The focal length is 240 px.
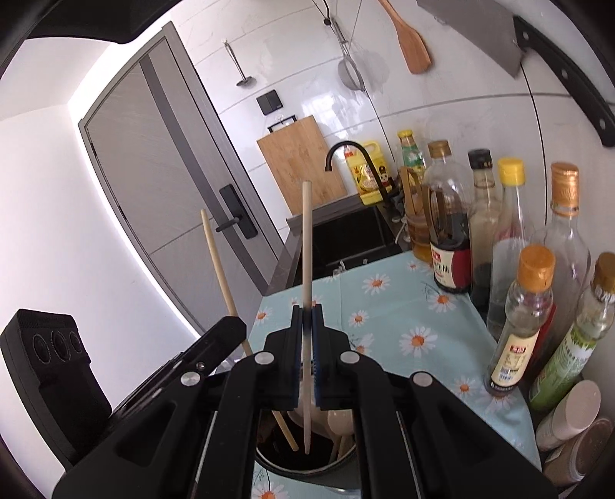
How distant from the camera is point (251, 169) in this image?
37.71 inches

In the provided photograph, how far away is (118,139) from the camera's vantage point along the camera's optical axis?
2.924 ft

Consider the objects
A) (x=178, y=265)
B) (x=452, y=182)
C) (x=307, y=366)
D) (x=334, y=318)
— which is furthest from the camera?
(x=178, y=265)

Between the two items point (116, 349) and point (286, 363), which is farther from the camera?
point (116, 349)

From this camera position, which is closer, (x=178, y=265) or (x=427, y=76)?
(x=427, y=76)

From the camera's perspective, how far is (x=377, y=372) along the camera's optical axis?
70 millimetres

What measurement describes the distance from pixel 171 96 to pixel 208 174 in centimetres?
46.6

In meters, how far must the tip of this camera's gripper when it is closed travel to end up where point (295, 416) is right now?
0.133

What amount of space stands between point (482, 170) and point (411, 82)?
0.301m

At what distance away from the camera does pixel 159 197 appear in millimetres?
1063

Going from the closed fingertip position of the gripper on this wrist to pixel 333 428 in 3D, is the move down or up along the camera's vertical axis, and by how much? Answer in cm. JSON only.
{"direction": "down", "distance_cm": 9.0}

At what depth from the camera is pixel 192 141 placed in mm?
912

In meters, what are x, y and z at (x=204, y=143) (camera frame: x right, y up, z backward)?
(-0.458, 0.505, -0.916)

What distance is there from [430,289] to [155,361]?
1515 millimetres

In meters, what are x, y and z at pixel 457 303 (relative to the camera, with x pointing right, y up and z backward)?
(0.262, -0.084, -0.339)

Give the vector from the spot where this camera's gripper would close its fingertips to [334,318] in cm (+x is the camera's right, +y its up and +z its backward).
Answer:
(5.8, -9.1, -32.7)

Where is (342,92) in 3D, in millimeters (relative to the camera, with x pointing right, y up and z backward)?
(146, 635, -756)

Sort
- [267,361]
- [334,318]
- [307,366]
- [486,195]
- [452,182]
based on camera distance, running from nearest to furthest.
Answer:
[267,361] < [307,366] < [486,195] < [452,182] < [334,318]

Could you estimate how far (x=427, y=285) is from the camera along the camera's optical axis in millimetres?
412

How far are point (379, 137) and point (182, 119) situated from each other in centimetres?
89.1

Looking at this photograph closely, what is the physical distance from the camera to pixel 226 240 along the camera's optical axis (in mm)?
1158

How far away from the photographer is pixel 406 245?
0.558m

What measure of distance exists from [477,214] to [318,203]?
770 millimetres

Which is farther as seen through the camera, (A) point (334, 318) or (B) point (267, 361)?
(A) point (334, 318)

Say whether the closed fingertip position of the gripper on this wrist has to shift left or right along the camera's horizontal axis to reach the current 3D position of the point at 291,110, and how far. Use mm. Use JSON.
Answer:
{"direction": "left", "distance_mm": 54}

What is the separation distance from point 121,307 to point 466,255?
1564 mm

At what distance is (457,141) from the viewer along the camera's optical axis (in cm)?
31.0
